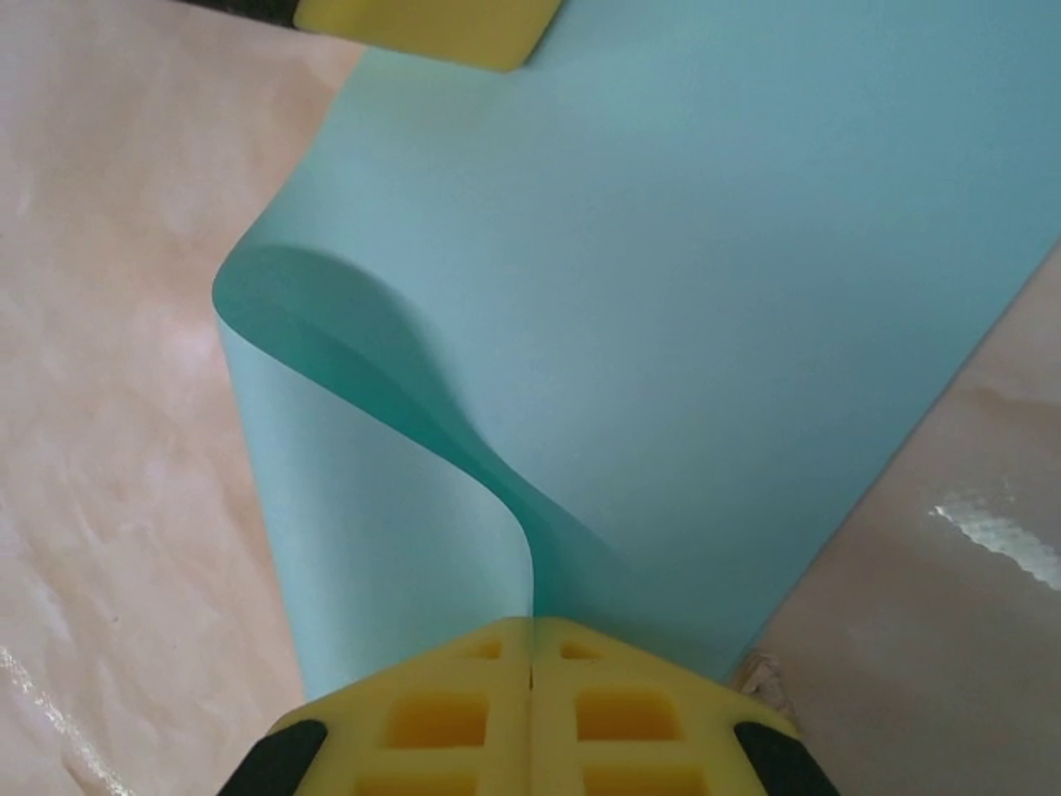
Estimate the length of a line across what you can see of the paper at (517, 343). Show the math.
Real size ≈ 11.1 cm
Edge pixels: (229, 359), (994, 319)
Size in the image = √((994 - 229)² + (359 - 319)²) = 766 px
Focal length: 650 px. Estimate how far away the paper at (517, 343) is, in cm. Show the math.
Distance = focal length · real size / size in the image = 650 · 11.1 / 766 = 9.4 cm
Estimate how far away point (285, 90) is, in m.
0.11
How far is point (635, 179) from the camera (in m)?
0.09
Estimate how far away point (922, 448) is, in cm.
7.8
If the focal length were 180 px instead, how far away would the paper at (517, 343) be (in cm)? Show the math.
Distance = focal length · real size / size in the image = 180 · 11.1 / 766 = 2.6 cm
